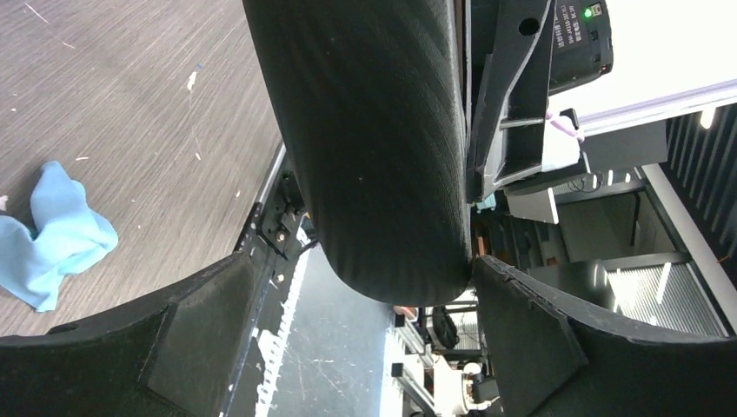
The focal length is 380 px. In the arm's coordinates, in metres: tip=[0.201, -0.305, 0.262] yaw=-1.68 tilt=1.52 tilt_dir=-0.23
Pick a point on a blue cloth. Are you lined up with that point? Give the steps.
Blue cloth: at (49, 252)
Where the gripper would land if it went straight down: (15, 327)
Gap right in the picture ≈ -0.017 m (as if seen from straight overhead; perspective puts the point's pixel right of the landing spot)
Gap up in the picture ≈ 0.037 m
Picture right, in the arm's axes = (cos(yaw), sin(yaw)) = (cos(-1.68), sin(-1.68)) = (-0.109, -0.994)
Picture up, in the arm's axes = (-sin(yaw), cos(yaw)) = (0.994, -0.109)
Move = gap right × picture right + gap up × picture up = -0.017 × (-0.109, -0.994) + 0.037 × (0.994, -0.109) = (0.039, 0.013) m
New position = tip + move = (0.201, -0.305) + (0.039, 0.013) = (0.240, -0.292) m
Distance to move = √(0.039² + 0.013²) = 0.041 m
Lined up (within 0.02 m)? 0.041 ≥ 0.02, so no
